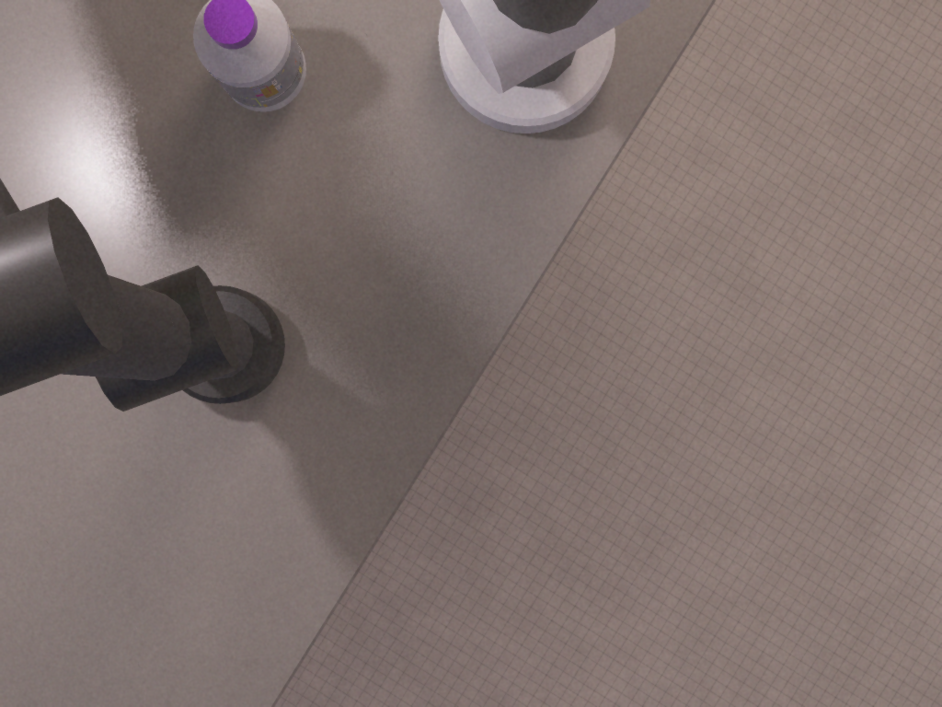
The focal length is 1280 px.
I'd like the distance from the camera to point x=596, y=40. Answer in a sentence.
The distance from the camera to point x=596, y=40 comes out to 2.8 ft.

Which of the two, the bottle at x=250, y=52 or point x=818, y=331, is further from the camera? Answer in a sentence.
Of the bottle at x=250, y=52 and point x=818, y=331, the one farther from the camera is point x=818, y=331.

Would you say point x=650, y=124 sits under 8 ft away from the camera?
yes

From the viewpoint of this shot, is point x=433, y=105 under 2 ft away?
no

